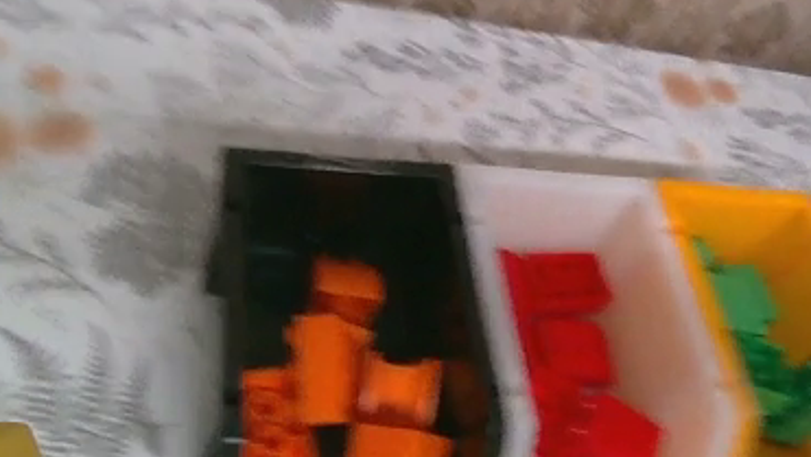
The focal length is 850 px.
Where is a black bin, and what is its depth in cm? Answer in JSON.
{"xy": [291, 206], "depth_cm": 43.2}
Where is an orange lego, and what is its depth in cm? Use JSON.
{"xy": [348, 289], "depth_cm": 42.8}
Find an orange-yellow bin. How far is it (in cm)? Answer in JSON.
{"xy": [768, 228], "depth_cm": 53.4}
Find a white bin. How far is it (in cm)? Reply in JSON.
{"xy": [606, 217], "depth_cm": 48.8}
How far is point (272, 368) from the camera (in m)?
0.399
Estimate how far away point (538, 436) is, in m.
0.432
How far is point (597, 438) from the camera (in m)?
0.425
